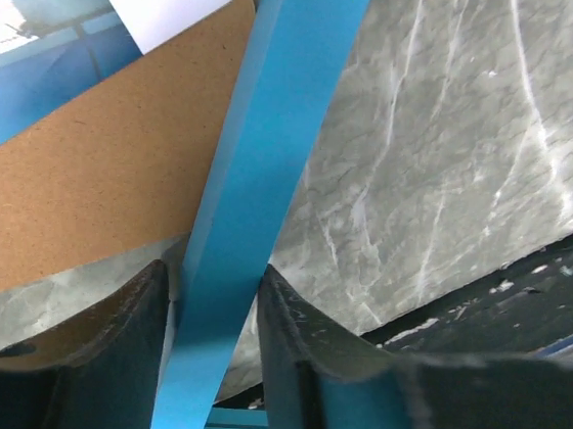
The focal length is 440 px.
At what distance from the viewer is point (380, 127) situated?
149 mm

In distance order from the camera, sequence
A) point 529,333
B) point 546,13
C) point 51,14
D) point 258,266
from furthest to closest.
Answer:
point 529,333, point 546,13, point 258,266, point 51,14

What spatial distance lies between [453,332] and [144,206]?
0.156m

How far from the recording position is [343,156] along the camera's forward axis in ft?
0.491

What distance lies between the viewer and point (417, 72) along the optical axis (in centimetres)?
14.3

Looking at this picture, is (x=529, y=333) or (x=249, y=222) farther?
(x=529, y=333)

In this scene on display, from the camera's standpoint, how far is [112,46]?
0.349 ft

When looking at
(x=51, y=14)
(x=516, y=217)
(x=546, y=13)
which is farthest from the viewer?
(x=516, y=217)

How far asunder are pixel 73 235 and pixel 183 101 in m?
0.053

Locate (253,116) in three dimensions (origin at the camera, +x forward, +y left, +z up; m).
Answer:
(0.108, 0.008, 0.024)

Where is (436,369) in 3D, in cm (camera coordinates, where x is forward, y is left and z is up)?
(4.0, -1.3, -1.3)

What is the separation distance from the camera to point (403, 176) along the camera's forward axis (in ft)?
0.531

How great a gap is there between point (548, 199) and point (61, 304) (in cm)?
19.1

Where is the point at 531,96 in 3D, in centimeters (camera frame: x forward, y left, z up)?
(16.2, -8.3, 4.0)

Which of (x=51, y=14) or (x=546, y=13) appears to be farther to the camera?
(x=546, y=13)

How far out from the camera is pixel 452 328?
0.695 ft

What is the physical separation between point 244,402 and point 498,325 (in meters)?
0.125

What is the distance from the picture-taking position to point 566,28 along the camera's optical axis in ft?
0.501

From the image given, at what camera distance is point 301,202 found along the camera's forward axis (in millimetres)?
154

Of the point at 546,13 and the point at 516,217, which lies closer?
the point at 546,13

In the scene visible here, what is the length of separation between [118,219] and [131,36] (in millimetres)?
54

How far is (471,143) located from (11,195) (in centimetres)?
15.1

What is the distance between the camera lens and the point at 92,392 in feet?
0.251
